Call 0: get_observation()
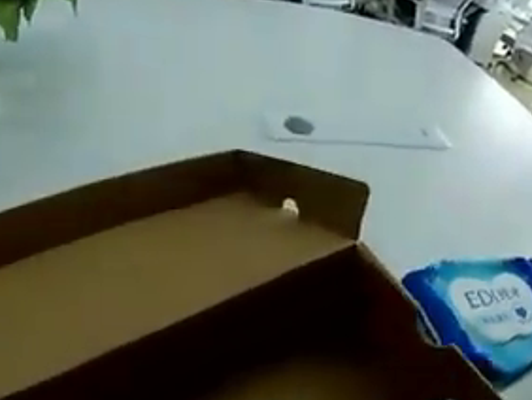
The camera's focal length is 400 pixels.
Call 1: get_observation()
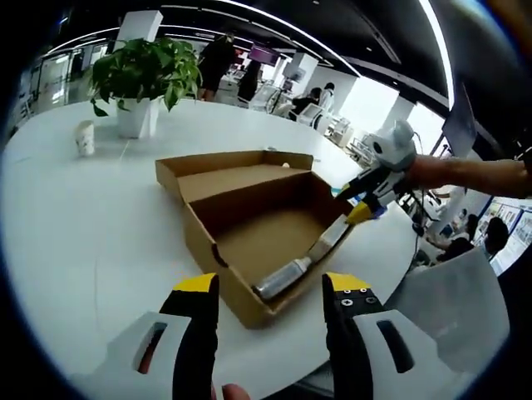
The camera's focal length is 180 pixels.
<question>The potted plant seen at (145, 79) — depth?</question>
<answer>About 0.261 meters</answer>
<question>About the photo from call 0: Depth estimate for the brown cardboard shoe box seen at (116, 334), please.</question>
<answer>About 0.187 meters</answer>
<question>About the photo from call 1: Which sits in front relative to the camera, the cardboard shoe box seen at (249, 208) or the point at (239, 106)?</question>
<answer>The cardboard shoe box seen at (249, 208)</answer>
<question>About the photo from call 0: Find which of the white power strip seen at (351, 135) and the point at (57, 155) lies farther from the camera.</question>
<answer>The white power strip seen at (351, 135)</answer>
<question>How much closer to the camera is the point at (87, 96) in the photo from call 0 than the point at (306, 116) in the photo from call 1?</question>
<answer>2.556 meters</answer>
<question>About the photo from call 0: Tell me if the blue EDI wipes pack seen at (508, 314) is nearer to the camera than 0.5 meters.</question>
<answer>Yes</answer>
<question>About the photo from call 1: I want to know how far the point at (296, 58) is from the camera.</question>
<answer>About 4.854 meters</answer>
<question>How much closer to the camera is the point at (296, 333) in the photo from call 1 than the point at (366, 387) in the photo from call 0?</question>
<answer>0.069 meters</answer>
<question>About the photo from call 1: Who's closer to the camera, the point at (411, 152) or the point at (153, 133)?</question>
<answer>The point at (411, 152)</answer>
